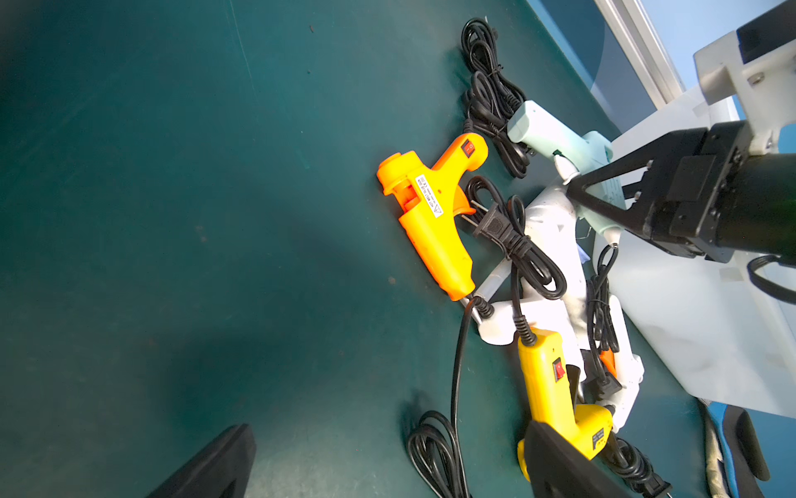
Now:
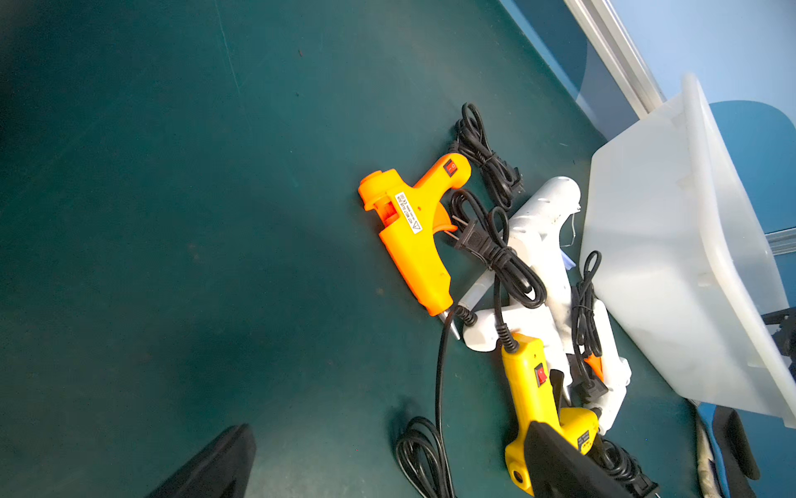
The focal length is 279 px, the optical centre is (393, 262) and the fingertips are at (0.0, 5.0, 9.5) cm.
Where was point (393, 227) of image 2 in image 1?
[414, 212]
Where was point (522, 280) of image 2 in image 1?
[542, 271]
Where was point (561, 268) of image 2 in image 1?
[576, 261]
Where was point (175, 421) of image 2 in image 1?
[180, 412]
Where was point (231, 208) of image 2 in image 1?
[240, 189]
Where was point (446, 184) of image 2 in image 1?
[464, 166]
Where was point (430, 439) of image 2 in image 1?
[444, 434]
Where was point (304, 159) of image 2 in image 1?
[317, 140]
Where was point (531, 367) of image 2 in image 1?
[549, 362]
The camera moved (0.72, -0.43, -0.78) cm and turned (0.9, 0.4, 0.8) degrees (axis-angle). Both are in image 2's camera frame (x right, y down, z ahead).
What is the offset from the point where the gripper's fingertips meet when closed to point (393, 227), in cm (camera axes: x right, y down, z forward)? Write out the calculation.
In image 1: (414, 212)
Lens distortion: small, but non-square pixels can throw off triangulation
Estimated depth ≈ 17.7 cm
Right of the camera ≈ 0.0 cm
Down from the camera ≈ -2.0 cm
Offset = (right, down, depth) - fingertips = (0.0, -2.0, 17.7) - (0.0, 5.0, 9.5) = (0.0, -7.0, 8.2) cm
Between the fingers? no
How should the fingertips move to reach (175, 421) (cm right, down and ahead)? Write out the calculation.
In image 1: (180, 412)
Lens distortion: small
With the camera's turn undone = (180, 412) rotated by (-0.9, -0.4, -0.8) degrees = (177, 422)
Shift in x = 177 - 175 = 2 px, too small to triangulate
Estimated depth ≈ 11.9 cm
Right of the camera ≈ -9.3 cm
Down from the camera ≈ 6.4 cm
Offset = (right, down, depth) - fingertips = (-9.3, 6.4, 11.9) - (0.0, 5.0, 9.5) = (-9.3, 1.4, 2.4) cm
Between the fingers? no
